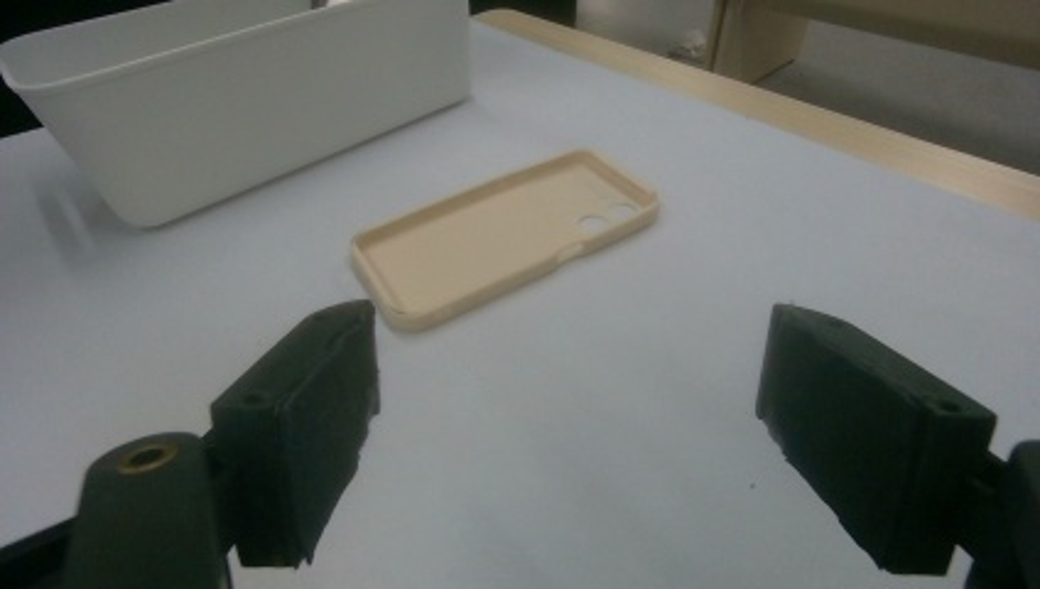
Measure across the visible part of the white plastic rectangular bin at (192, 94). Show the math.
Real size ≈ 25.5 cm
Edges: (58, 137), (467, 44)
Size in pixels = √((467 − 58)² + (137 − 44)²) = 419 px
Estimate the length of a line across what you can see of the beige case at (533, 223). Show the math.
Real size ≈ 17.1 cm
Edges: (369, 290), (638, 182)
Size in pixels = √((638 − 369)² + (290 − 182)²) = 290 px
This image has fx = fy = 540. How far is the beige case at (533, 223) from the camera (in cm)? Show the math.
Depth = focal length × real size ÷ size in pixels = 540 × 17.1 ÷ 290 = 31.8 cm
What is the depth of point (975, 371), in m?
0.223
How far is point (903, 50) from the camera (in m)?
2.109
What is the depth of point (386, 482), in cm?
20.6
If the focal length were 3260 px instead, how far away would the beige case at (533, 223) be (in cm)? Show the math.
Depth = focal length × real size ÷ size in pixels = 3260 × 17.1 ÷ 290 = 192.2 cm
